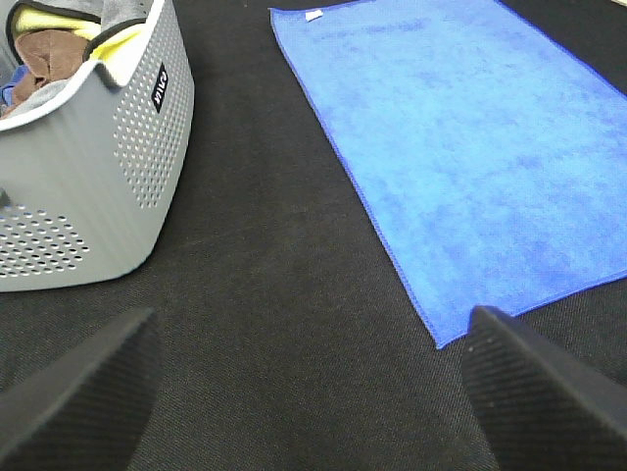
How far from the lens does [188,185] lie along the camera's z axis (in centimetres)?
52.0

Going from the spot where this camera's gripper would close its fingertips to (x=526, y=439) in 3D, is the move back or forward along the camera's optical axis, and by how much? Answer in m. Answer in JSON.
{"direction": "back", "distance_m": 0.028}

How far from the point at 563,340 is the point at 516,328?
0.320 metres

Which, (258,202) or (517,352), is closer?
(517,352)

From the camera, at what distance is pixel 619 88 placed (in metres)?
0.572

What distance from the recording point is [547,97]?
0.570m

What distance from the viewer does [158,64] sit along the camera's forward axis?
0.473 m

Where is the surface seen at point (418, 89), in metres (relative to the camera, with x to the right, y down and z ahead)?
(0.133, -0.154, 0.601)

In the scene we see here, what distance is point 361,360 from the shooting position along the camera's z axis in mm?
377

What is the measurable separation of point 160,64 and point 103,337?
16.98 inches

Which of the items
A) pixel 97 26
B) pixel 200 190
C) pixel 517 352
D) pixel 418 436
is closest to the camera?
pixel 517 352

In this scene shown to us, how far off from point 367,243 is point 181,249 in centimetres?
17.7

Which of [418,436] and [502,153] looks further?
[502,153]

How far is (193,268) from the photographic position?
0.448 metres

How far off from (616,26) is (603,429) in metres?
0.753

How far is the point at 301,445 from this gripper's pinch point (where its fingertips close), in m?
0.255

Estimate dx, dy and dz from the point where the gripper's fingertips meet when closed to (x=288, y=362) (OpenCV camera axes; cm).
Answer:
(-1.8, 8.5, 26.0)

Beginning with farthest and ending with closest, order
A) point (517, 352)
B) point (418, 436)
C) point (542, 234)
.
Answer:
1. point (542, 234)
2. point (418, 436)
3. point (517, 352)

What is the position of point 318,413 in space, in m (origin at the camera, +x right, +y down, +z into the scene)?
(0.005, 0.145, 0.354)

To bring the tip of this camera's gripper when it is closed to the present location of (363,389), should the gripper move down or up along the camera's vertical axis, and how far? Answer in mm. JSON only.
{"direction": "down", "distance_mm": 99}

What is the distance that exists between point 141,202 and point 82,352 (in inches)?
14.07

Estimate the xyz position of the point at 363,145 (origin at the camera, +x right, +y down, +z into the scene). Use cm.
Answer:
(5.8, -7.7, 54.1)

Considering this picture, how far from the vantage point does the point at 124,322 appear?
0.345ft

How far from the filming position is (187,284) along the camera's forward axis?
43.7 cm

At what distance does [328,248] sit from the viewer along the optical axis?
450 mm

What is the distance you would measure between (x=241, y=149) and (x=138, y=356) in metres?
0.460

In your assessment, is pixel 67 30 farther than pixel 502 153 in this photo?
Yes
